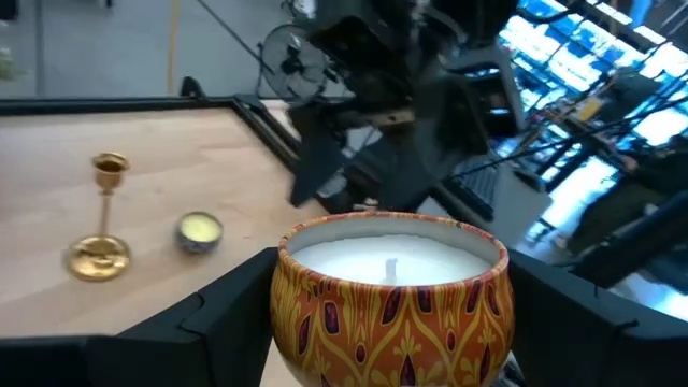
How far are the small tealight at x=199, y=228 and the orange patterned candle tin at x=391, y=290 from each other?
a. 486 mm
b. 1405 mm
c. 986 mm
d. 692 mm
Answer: a.
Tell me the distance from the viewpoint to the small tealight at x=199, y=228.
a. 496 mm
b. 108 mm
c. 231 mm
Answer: a.
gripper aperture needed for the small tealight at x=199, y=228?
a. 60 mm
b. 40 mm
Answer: a.
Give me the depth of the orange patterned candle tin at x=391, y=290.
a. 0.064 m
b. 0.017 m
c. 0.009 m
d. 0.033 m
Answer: a.
